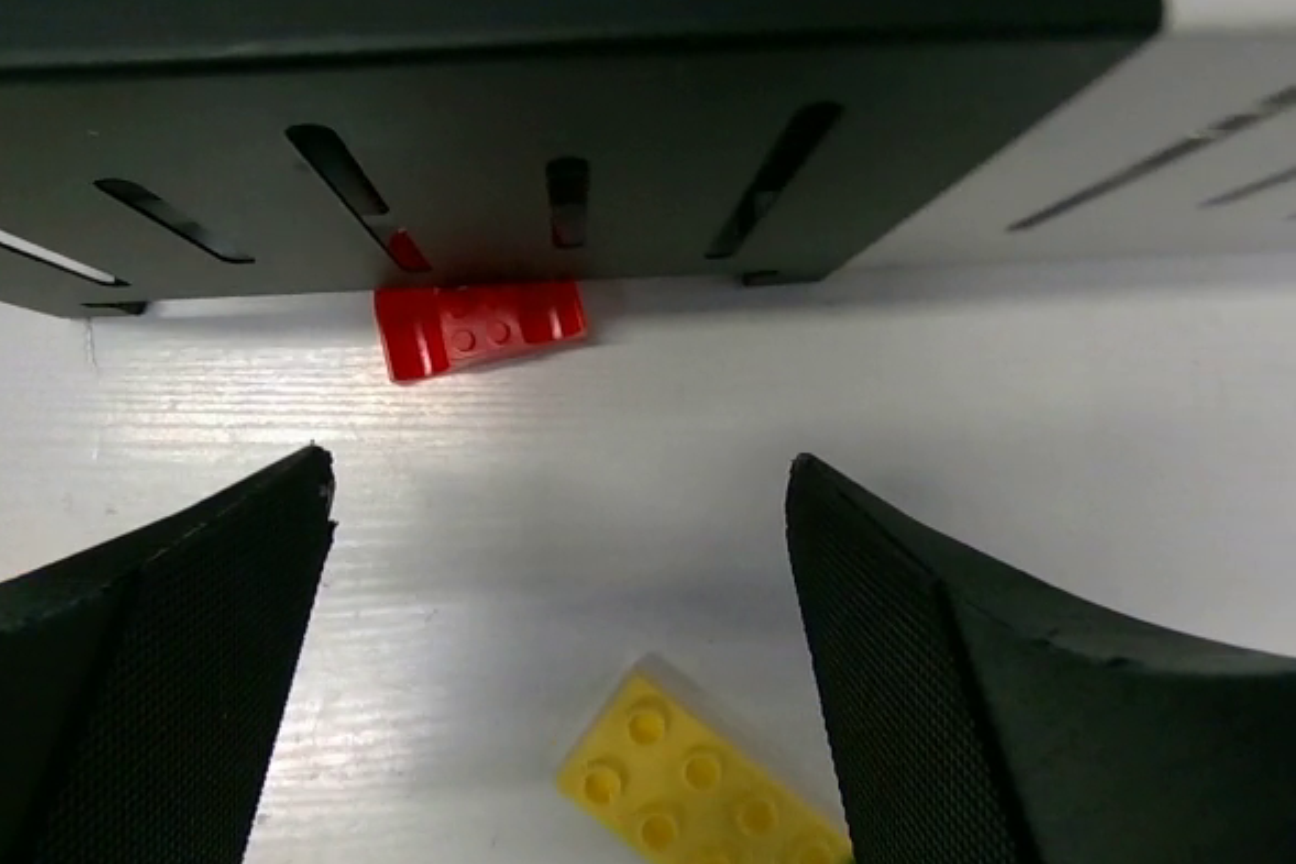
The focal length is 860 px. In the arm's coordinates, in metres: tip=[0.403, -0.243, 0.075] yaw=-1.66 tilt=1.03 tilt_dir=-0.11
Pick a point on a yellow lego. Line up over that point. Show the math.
Yellow lego: at (698, 788)
Where the gripper would land: (559, 475)
Error right in the picture ≈ 0.033 m
Error up in the picture ≈ -0.070 m
Picture right, in the arm's axes = (cos(yaw), sin(yaw)) = (cos(-1.66), sin(-1.66)) = (-0.089, -0.996)
Picture up, in the arm's axes = (-sin(yaw), cos(yaw)) = (0.996, -0.089)
Move = error right × picture right + error up × picture up = 0.033 × (-0.089, -0.996) + (-0.070) × (0.996, -0.089) = (-0.073, -0.027) m
New position = tip + move = (0.403, -0.243) + (-0.073, -0.027) = (0.330, -0.270) m
Length of the move = √((-0.073)² + (-0.027)²) = 0.078 m
Lined up to begin with (within 0.02 m)? 0.078 ≥ 0.02, so no
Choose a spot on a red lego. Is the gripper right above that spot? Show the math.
Red lego: at (478, 328)
Where the gripper would land: (559, 475)
Error right in the picture ≈ -0.018 m
Error up in the picture ≈ 0.033 m
Picture right, in the arm's axes = (cos(yaw), sin(yaw)) = (cos(-1.66), sin(-1.66)) = (-0.089, -0.996)
Picture up, in the arm's axes = (-sin(yaw), cos(yaw)) = (0.996, -0.089)
Move = error right × picture right + error up × picture up = -0.018 × (-0.089, -0.996) + 0.033 × (0.996, -0.089) = (0.034, 0.015) m
New position = tip + move = (0.403, -0.243) + (0.034, 0.015) = (0.437, -0.228) m
Length of the move = √(0.034² + 0.015²) = 0.037 m
Lined up (within 0.02 m)? 0.037 ≥ 0.02, so no
